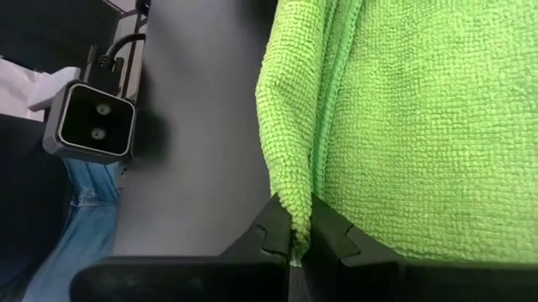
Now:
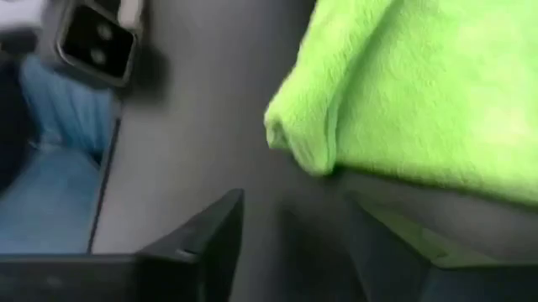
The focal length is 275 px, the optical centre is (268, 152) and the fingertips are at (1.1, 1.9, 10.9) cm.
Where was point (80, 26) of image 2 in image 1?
[79, 111]
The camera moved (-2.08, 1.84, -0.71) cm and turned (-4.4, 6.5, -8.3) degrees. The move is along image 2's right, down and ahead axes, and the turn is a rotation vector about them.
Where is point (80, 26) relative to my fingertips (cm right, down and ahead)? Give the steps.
Match in image 1: (79, 111)
Lens distortion: small
Corrected for the turn = (79, 111) rotated by (4.4, -6.5, 8.3) degrees = (35, 52)
Disparity in x = 35 − 80 = -45 px
Pixels from centre = 35 − 268 = -233 px
Depth = (focal length × move right − pixels from centre × move ahead) / disparity = (275 × (-2.08) − (-233) × (-0.71)) / (-45) = (-572 − 165.43) / (-45) = -737.43 / (-45) = 16.4 cm
Right of the camera ≈ -11.4 cm
Down from the camera ≈ -7.6 cm
Offset = (right, down, depth) − fingertips = (-11.4, -7.6, 16.4) − (1.1, 1.9, 10.9) = (-12.5, -9.5, 5.5) cm
Between the fingers? no
